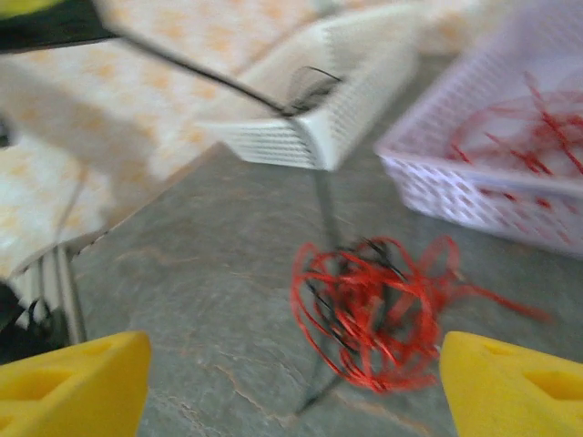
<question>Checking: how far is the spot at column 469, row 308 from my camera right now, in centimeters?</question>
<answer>~27.7 centimeters</answer>
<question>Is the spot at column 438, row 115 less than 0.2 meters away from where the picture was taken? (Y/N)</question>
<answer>N</answer>
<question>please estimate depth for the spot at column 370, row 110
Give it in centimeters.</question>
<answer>~50.5 centimeters</answer>
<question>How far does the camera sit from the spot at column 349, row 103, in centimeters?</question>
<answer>~44.4 centimeters</answer>
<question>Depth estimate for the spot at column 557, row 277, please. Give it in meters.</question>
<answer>~0.268 meters</answer>
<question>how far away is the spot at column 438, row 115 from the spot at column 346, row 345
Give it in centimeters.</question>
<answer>~26.1 centimeters</answer>
